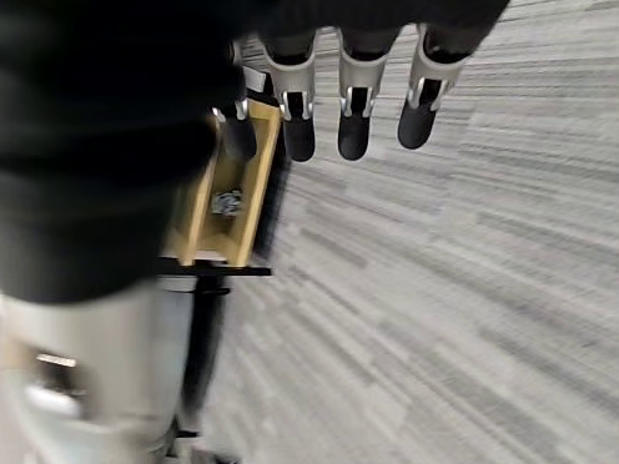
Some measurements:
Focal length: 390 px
Is it point (382, 245) or point (10, 95) that's farther from the camera? Tell me briefly.
Answer: Point (382, 245) is the more distant one.
How far back is point (136, 449) relative to point (219, 91), as seen by the camera? Roughly is fine. Tell me briefly.
Answer: My estimate is 14 centimetres.
What's the camera depth reading for point (373, 294)? Roughly is fine. Tell me briefly.
Answer: Estimated at 92 centimetres.
How far apart, point to point, are point (219, 91) and point (427, 235)? Roughly is fine. Tell me briefly.
Answer: Around 79 centimetres, point to point.
